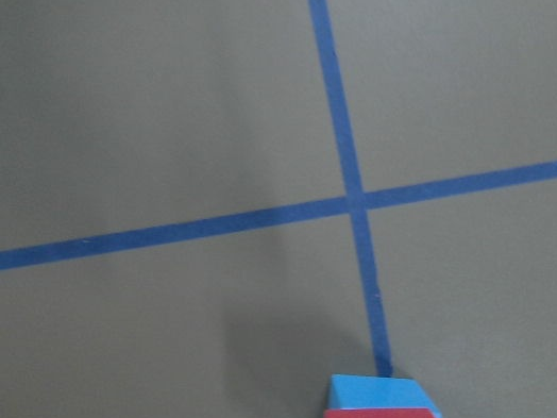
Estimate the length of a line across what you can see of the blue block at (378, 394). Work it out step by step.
Real span ≈ 5.3 cm
Opposite edges: (330, 389), (432, 401)
Span in the image = √((432 − 330)² + (401 − 389)²) = 103 px
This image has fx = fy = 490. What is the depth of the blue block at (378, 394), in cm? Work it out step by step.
Distance from the camera = focal length × real span / span in the image = 490 × 5.3 / 103 = 25.2 cm
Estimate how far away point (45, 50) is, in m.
0.258
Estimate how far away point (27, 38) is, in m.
0.257
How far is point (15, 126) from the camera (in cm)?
25.8
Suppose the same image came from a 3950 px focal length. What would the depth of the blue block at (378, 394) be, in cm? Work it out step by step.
Distance from the camera = focal length × real span / span in the image = 3950 × 5.3 / 103 = 203.3 cm
